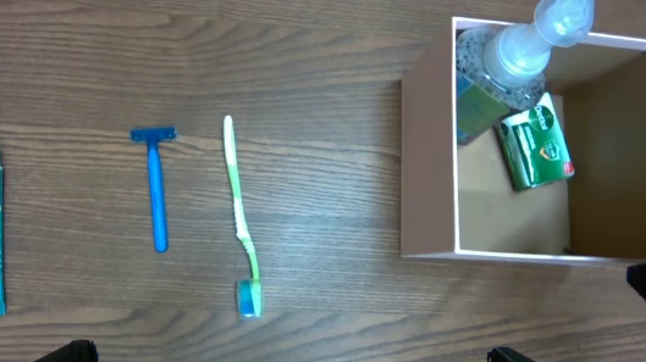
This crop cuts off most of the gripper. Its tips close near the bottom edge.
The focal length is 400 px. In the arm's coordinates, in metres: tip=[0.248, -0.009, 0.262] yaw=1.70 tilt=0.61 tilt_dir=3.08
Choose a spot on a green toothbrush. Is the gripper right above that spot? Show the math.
Green toothbrush: pixel (249, 287)
Going straight down, the gripper lands at: (253, 298)
Gap right in the picture ≈ -0.003 m
Gap up in the picture ≈ 0.009 m
Picture right, in the arm's axes = (cos(yaw), sin(yaw)) = (cos(1.70), sin(1.70)) = (-0.129, 0.992)
Picture up, in the arm's axes = (-sin(yaw), cos(yaw)) = (-0.992, -0.129)
Move = gap right × picture right + gap up × picture up = -0.003 × (-0.129, 0.992) + 0.009 × (-0.992, -0.129) = (-0.009, -0.004) m
Target = tip + move = (0.248, -0.009) + (-0.009, -0.004) = (0.239, -0.013) m
Distance to move = √((-0.009)² + (-0.004)²) = 0.010 m
Lined up (within 0.02 m)? 0.010 < 0.02, so yes
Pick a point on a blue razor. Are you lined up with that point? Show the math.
Blue razor: pixel (152, 135)
Going straight down, the gripper lands at: (253, 298)
Gap right in the picture ≈ -0.095 m
Gap up in the picture ≈ 0.146 m
Picture right, in the arm's axes = (cos(yaw), sin(yaw)) = (cos(1.70), sin(1.70)) = (-0.129, 0.992)
Picture up, in the arm's axes = (-sin(yaw), cos(yaw)) = (-0.992, -0.129)
Move = gap right × picture right + gap up × picture up = -0.095 × (-0.129, 0.992) + 0.146 × (-0.992, -0.129) = (-0.133, -0.113) m
Target = tip + move = (0.248, -0.009) + (-0.133, -0.113) = (0.115, -0.122) m
Distance to move = √((-0.133)² + (-0.113)²) = 0.175 m
Lined up (within 0.02 m)? 0.175 ≥ 0.02, so no
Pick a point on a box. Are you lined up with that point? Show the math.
Box: pixel (597, 218)
Going straight down, the gripper lands at: (253, 298)
Gap right in the picture ≈ 0.329 m
Gap up in the picture ≈ 0.076 m
Picture right, in the arm's axes = (cos(yaw), sin(yaw)) = (cos(1.70), sin(1.70)) = (-0.129, 0.992)
Picture up, in the arm's axes = (-sin(yaw), cos(yaw)) = (-0.992, -0.129)
Move = gap right × picture right + gap up × picture up = 0.329 × (-0.129, 0.992) + 0.076 × (-0.992, -0.129) = (-0.118, 0.317) m
Target = tip + move = (0.248, -0.009) + (-0.118, 0.317) = (0.130, 0.308) m
Distance to move = √((-0.118)² + 0.317²) = 0.338 m
Lined up (within 0.02 m)? 0.338 ≥ 0.02, so no
